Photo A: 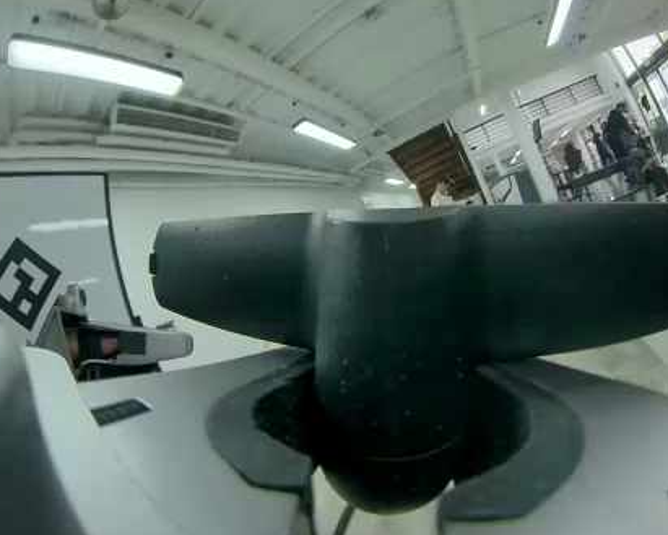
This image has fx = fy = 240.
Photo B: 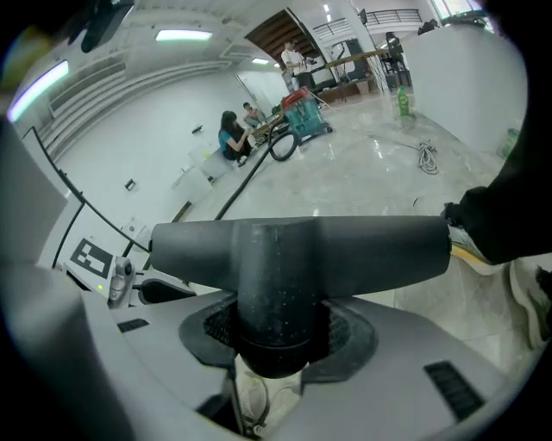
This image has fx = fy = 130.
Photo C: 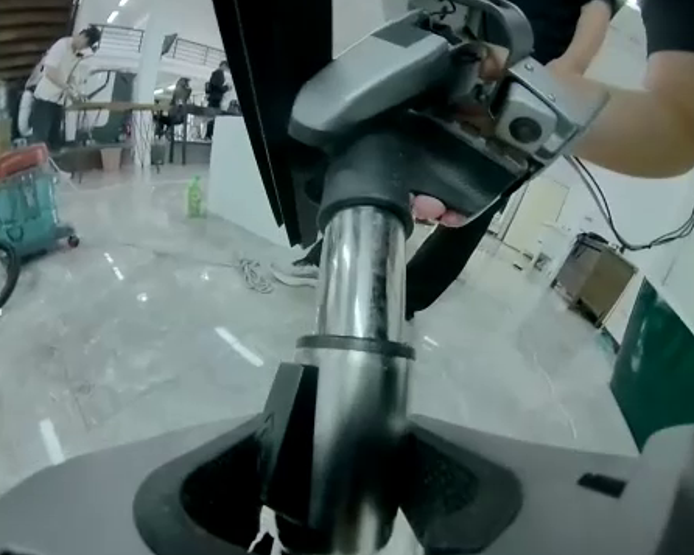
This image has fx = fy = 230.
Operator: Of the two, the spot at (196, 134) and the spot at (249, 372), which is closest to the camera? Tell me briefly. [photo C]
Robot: I'd say the spot at (249, 372).
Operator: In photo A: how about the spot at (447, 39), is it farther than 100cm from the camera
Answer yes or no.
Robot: yes
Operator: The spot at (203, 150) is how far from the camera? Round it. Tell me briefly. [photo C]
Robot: 299cm.
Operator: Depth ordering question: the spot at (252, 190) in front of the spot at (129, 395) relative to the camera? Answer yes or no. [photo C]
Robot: no
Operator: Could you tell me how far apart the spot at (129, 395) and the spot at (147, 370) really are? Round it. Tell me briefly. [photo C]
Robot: Roughly 7cm.
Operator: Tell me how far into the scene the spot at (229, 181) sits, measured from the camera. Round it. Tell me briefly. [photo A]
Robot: Approximately 307cm.
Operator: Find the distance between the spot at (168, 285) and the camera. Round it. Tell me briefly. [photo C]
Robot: Close to 64cm.
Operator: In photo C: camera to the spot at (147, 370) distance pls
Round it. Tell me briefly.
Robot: Its depth is about 38cm.
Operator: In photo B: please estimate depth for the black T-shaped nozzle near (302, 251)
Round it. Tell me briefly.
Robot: About 7cm.
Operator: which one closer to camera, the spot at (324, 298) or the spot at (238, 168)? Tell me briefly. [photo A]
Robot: the spot at (324, 298)
